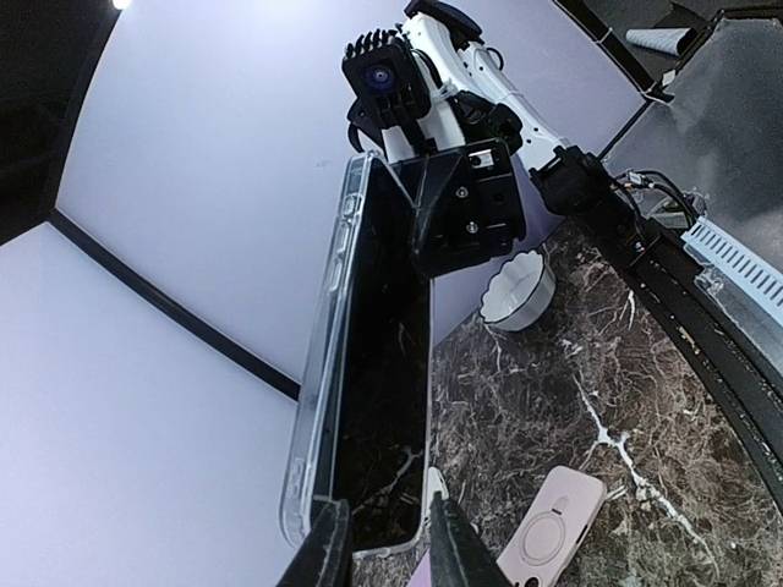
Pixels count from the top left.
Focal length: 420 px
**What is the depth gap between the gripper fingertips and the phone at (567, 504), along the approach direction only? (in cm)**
16.8

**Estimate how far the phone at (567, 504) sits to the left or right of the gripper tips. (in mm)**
173 right

